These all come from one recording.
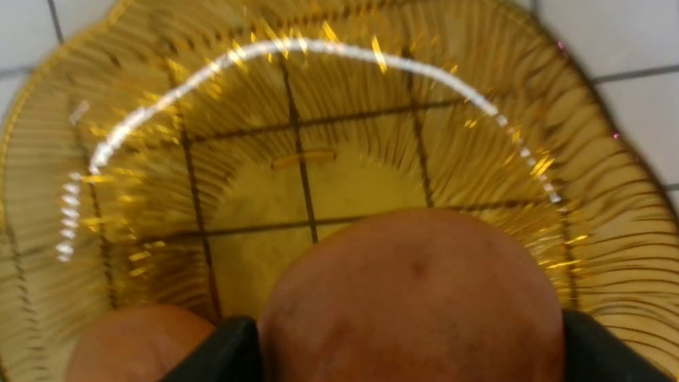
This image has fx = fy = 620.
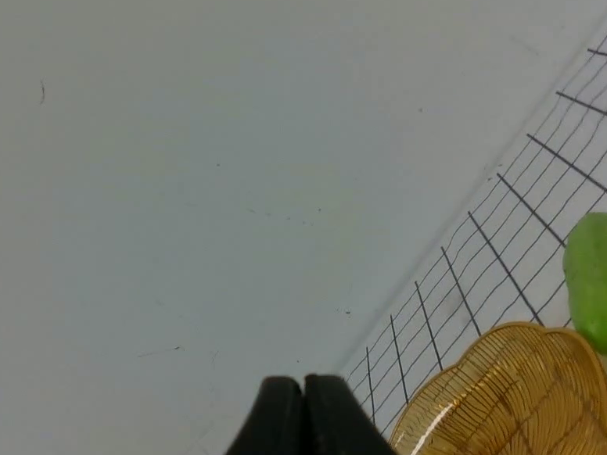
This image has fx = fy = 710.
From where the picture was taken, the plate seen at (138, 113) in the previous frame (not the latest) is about twenty-six centimetres away.
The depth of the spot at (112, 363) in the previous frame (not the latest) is twenty-two centimetres.
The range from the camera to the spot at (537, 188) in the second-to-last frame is twenty-two centimetres.
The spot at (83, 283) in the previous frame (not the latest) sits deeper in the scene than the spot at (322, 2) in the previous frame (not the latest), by four centimetres.
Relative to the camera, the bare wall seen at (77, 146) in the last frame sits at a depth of seventy-four centimetres.
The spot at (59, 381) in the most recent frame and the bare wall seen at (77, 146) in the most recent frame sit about thirty centimetres from each other.
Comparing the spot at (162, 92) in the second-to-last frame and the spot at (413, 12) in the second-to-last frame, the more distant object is the spot at (162, 92) in the second-to-last frame.
